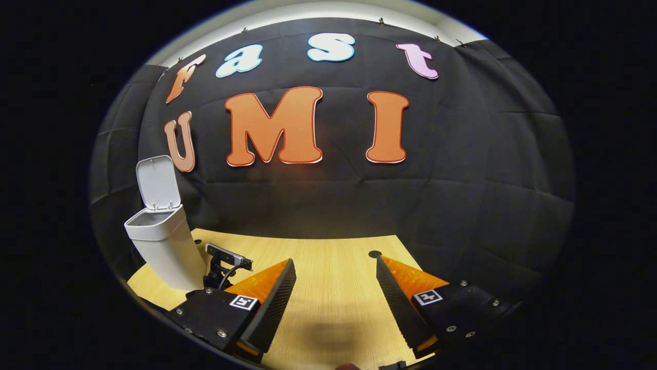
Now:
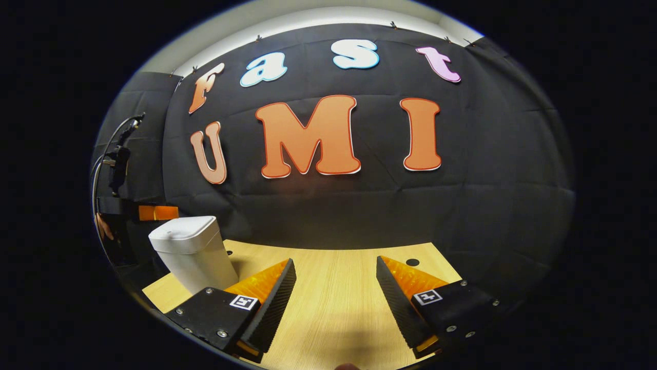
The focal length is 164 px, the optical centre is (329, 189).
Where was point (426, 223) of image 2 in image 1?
[389, 215]
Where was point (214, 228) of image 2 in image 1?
[181, 215]
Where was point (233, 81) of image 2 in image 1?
[210, 72]
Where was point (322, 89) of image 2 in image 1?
[291, 80]
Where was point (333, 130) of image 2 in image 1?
[297, 120]
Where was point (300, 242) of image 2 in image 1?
[264, 231]
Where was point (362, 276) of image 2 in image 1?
[326, 266]
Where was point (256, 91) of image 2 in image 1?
[229, 81]
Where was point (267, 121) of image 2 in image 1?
[235, 110]
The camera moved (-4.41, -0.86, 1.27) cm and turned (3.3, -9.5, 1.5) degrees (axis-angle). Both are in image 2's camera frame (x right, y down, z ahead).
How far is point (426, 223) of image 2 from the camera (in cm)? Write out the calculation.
Match in image 1: (389, 215)
Lens distortion: too large to triangulate
Depth by eye ~ 60.0 cm
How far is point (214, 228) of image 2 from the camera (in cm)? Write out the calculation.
Match in image 1: (181, 215)
Lens distortion: too large to triangulate
Depth by eye ~ 38.4 cm
